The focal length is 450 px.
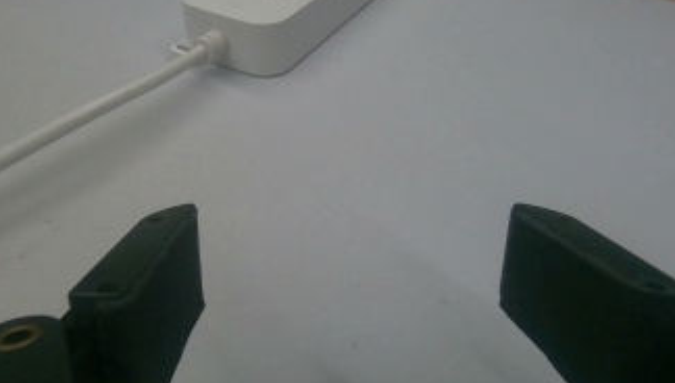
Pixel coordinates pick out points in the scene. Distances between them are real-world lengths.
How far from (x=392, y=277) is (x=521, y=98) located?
0.146 metres

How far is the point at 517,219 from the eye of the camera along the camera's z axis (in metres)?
0.095

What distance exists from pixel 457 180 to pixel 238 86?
12.4cm

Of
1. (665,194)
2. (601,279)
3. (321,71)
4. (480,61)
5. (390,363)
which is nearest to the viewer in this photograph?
(601,279)

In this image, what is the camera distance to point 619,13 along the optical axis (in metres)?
0.344

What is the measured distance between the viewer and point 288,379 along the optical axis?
135 mm

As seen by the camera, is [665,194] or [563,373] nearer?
[563,373]

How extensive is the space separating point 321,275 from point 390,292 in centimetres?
2.5

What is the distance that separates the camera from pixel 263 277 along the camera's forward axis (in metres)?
0.160

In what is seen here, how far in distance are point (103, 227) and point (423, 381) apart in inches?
5.06

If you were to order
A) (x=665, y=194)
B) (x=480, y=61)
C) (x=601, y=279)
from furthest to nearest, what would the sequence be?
(x=480, y=61), (x=665, y=194), (x=601, y=279)

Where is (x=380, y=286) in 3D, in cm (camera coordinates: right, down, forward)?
(1.5, 3.4, 16.2)

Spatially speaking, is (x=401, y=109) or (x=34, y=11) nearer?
(x=401, y=109)

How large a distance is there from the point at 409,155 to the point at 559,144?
76 millimetres

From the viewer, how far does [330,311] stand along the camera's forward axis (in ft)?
0.502

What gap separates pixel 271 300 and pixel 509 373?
0.079m

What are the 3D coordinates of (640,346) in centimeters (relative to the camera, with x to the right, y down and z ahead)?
(4.5, 2.3, 7.0)

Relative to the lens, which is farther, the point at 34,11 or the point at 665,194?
the point at 34,11

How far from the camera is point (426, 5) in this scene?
0.333m

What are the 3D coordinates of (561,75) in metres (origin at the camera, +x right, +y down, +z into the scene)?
(0.130, -0.068, 0.277)

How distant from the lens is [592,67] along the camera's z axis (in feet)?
0.938

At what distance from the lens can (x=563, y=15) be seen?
33.6 centimetres

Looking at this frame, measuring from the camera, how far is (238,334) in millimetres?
143
